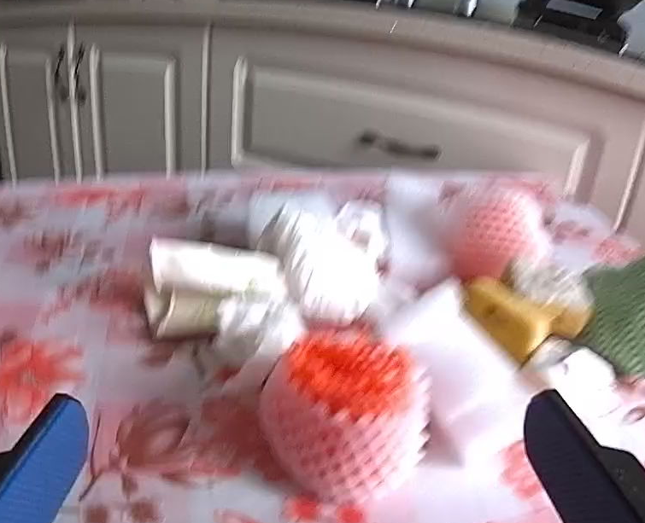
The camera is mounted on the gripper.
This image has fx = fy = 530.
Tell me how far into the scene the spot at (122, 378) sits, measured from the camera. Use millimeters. 312 mm
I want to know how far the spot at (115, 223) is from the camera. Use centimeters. 48.9 cm
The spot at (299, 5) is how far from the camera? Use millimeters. 747 mm
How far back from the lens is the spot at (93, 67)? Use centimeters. 100.3 cm
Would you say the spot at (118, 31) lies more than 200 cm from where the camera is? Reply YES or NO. NO
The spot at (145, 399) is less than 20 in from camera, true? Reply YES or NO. YES
